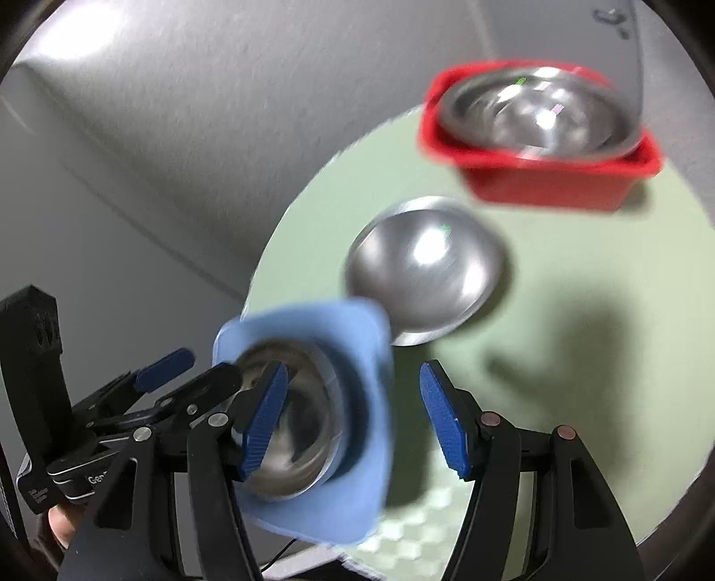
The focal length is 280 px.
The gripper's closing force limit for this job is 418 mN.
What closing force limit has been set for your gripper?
The closing force limit is 418 mN.

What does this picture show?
A black gripper with blue finger pads is held over a pale green round table with metal bowls and plastic tubs on it.

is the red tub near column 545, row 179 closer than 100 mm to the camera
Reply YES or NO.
NO

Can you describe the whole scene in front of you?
Your gripper is above a pale green round table, with a blue tub holding a metal bowl close to your fingers. Another metal bowl sits directly on the table, and beyond it is a red tub with a metal bowl in it. Grey surfaces surround the table.

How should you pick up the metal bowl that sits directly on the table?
Pinch its rim gently and keep it level.

